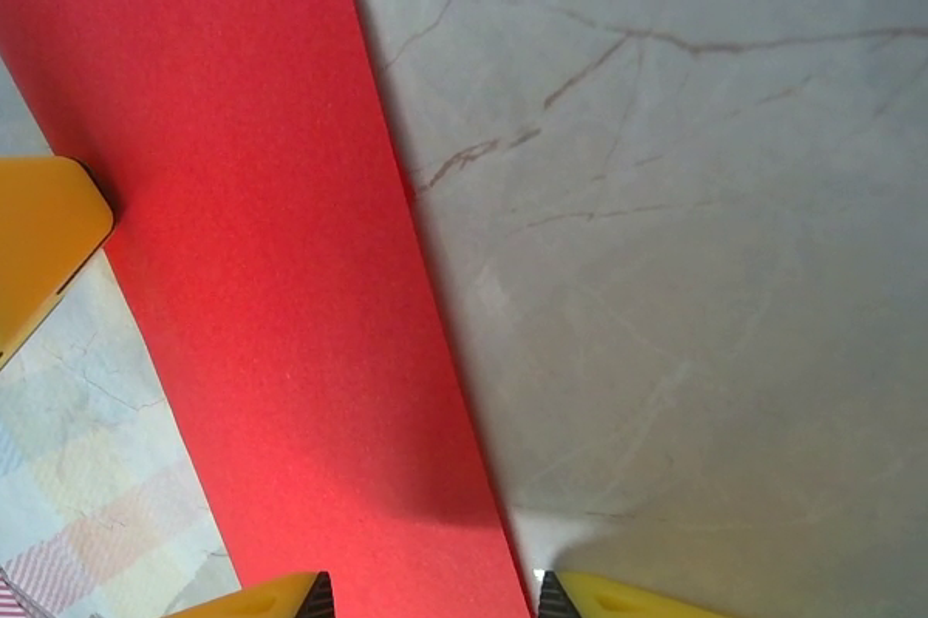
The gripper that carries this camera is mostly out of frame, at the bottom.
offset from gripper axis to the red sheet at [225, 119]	Left: 0.03 metres, then up: 0.07 metres.
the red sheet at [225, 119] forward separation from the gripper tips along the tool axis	0.03 metres.
